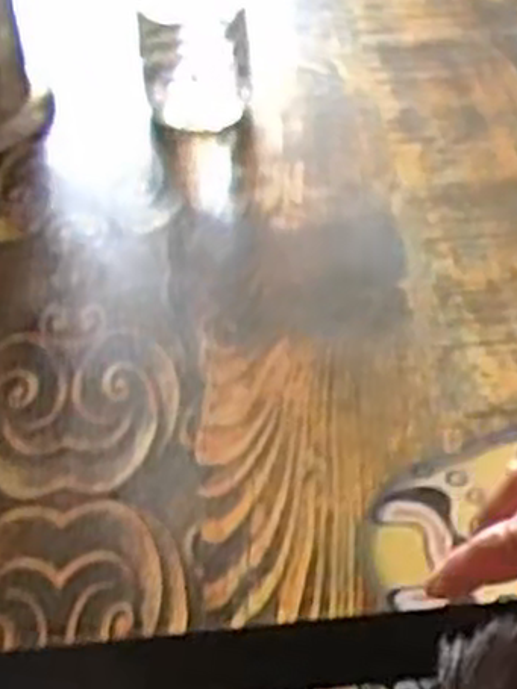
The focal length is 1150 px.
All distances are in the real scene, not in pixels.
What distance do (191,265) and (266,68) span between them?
19.2 cm

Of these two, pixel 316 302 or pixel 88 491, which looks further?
pixel 316 302

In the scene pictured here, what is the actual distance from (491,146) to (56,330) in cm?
27.2

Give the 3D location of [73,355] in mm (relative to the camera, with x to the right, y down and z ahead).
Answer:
(-81, 5, 521)

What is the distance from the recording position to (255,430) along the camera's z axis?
482 millimetres

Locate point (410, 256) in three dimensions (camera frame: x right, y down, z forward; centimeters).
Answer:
(7.6, -4.4, 57.2)

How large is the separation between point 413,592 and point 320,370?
0.418ft

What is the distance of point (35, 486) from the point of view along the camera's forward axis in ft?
1.514

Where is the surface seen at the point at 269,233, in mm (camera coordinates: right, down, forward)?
(6, -56, 591)

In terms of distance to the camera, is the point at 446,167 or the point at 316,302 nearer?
the point at 316,302

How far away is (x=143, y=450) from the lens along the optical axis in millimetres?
475

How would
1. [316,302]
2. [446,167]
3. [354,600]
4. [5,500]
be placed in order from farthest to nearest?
[446,167] > [316,302] > [5,500] > [354,600]

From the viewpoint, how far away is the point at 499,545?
0.348 m

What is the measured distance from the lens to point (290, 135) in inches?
25.97

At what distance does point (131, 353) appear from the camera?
520mm

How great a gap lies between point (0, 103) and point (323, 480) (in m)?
0.367

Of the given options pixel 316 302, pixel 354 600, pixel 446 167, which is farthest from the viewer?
pixel 446 167

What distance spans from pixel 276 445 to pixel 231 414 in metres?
0.027

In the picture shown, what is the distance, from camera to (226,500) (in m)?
0.453

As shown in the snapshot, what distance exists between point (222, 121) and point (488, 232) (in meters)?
0.177

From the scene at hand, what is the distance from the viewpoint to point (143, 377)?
1.665ft

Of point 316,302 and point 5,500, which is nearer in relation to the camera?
point 5,500

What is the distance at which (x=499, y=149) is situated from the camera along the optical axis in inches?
25.38
